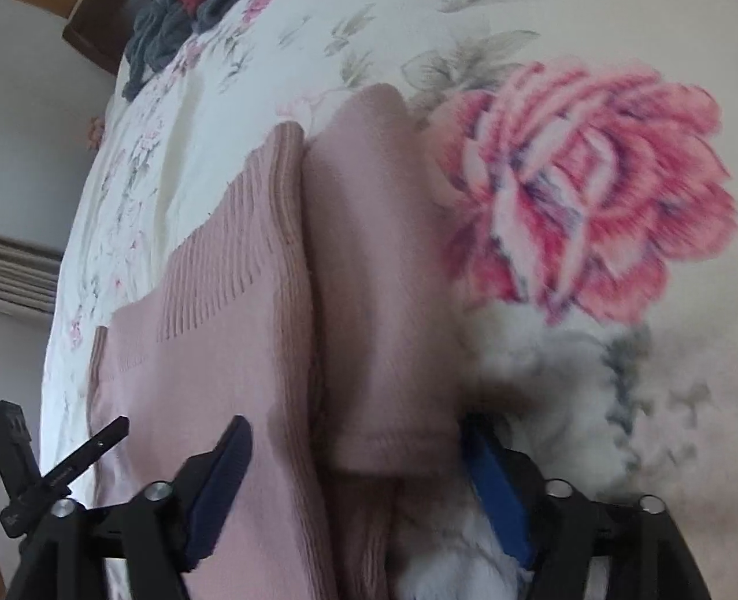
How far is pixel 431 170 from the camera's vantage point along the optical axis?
0.135m

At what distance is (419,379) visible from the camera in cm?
9.9

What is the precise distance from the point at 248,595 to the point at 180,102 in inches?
25.31

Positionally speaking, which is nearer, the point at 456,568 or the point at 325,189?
the point at 456,568

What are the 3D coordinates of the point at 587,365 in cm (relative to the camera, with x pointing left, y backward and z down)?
(-6.0, -8.3, 1.7)

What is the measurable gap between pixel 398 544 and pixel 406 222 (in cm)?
11.2

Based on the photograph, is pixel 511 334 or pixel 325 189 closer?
pixel 511 334

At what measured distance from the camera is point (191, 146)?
1.235ft

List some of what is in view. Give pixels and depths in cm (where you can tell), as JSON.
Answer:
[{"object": "sweater", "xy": [240, 337], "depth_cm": 14.7}, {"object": "bed", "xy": [703, 395]}, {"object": "folded sleeve", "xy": [385, 279], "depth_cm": 11.5}, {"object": "big pink rose", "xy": [587, 192], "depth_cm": 9.0}]

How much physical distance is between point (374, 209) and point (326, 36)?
183 millimetres

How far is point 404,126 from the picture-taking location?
0.424 feet

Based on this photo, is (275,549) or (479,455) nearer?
(479,455)

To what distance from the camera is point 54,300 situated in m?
1.024

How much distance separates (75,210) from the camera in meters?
1.198

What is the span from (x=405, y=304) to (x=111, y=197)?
2.500 feet

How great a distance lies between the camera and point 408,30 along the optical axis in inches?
6.14

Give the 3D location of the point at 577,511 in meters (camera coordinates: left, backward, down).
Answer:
(-0.048, -0.059, 0.046)

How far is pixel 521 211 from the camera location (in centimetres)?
10.6
